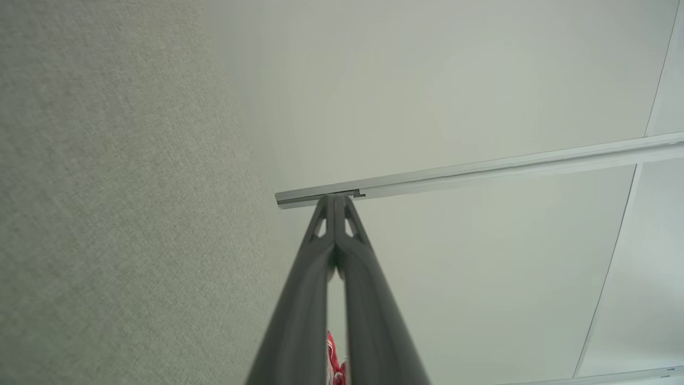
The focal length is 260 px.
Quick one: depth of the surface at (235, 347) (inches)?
10.1 in
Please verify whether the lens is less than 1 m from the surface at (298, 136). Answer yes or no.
Yes
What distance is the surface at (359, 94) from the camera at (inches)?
25.4 in
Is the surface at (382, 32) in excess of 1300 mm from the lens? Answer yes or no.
No
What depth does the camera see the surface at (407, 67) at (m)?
0.614 m
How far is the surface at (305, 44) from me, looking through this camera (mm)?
603 mm
